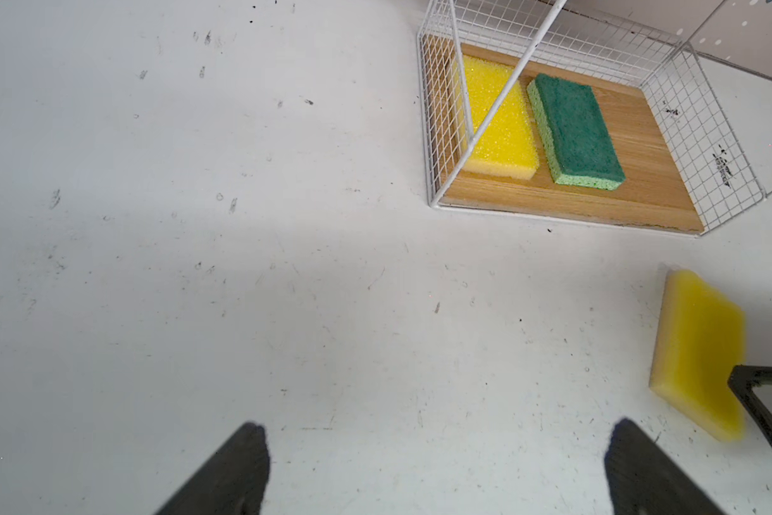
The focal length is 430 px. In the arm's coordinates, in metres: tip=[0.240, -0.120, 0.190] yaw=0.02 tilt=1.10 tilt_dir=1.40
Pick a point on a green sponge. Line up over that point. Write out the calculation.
Green sponge: at (583, 161)
Where the gripper would land: (316, 483)
Gap right in the picture ≈ 0.203 m
Gap up in the picture ≈ 0.234 m
Picture right, in the arm's axes = (cos(yaw), sin(yaw)) = (cos(0.02), sin(0.02)) = (1.000, 0.020)
Picture up, in the arm's axes = (-sin(yaw), cos(yaw)) = (-0.020, 1.000)
Move = gap right × picture right + gap up × picture up = 0.203 × (1.000, 0.020) + 0.234 × (-0.020, 1.000) = (0.198, 0.238) m
Target = tip + move = (0.240, -0.120) + (0.198, 0.238) = (0.438, 0.118) m
Distance to move = √(0.198² + 0.238²) = 0.310 m
Lined up before the move (within 0.02 m)? 0.310 ≥ 0.02, so no
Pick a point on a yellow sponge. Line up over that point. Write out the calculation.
Yellow sponge: at (700, 335)
Where the gripper would land: (316, 483)
Gap right in the picture ≈ 0.299 m
Gap up in the picture ≈ 0.098 m
Picture right, in the arm's axes = (cos(yaw), sin(yaw)) = (cos(0.02), sin(0.02)) = (1.000, 0.020)
Picture up, in the arm's axes = (-sin(yaw), cos(yaw)) = (-0.020, 1.000)
Move = gap right × picture right + gap up × picture up = 0.299 × (1.000, 0.020) + 0.098 × (-0.020, 1.000) = (0.297, 0.104) m
Target = tip + move = (0.240, -0.120) + (0.297, 0.104) = (0.537, -0.016) m
Distance to move = √(0.297² + 0.104²) = 0.315 m
Lined up before the move (within 0.02 m)? 0.315 ≥ 0.02, so no
